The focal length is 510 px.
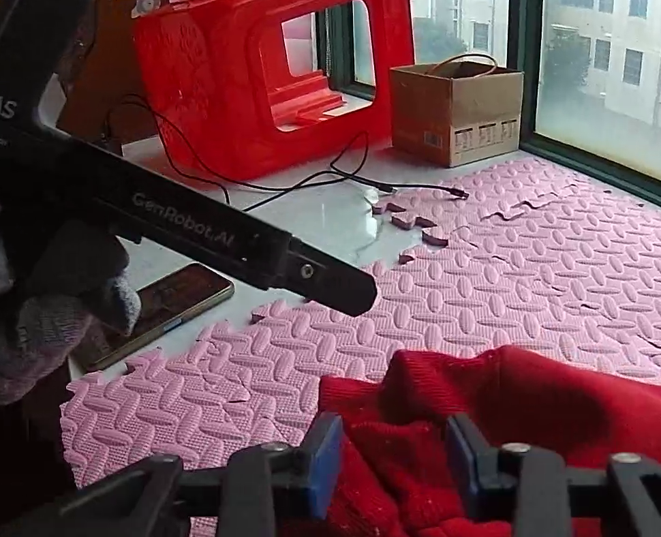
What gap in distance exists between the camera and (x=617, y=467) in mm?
76

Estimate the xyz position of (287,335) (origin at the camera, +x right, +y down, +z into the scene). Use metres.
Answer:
(-0.036, 0.055, 0.416)

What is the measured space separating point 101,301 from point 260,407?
0.594ft

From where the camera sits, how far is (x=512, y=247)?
521 millimetres

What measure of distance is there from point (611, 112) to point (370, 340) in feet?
1.929

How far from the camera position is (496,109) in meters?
0.762

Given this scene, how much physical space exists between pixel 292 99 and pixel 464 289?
2.620 ft

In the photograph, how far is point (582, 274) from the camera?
46.3 cm

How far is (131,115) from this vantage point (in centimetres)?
101.2

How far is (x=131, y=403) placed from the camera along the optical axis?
352 millimetres

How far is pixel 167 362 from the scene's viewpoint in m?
0.393

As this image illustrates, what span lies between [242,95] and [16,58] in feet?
1.884

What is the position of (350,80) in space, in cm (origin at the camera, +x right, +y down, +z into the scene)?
(4.5, -50.5, 129.8)

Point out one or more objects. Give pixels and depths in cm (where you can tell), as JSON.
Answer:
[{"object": "pink foam mat", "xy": [630, 274], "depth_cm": 45.4}, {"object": "red knit garment", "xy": [584, 431]}]

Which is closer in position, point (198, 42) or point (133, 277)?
point (133, 277)

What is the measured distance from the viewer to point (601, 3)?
0.631 metres

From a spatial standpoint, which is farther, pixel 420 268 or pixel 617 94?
pixel 617 94

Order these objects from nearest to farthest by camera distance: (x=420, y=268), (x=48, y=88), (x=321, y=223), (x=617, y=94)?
(x=48, y=88) < (x=420, y=268) < (x=321, y=223) < (x=617, y=94)
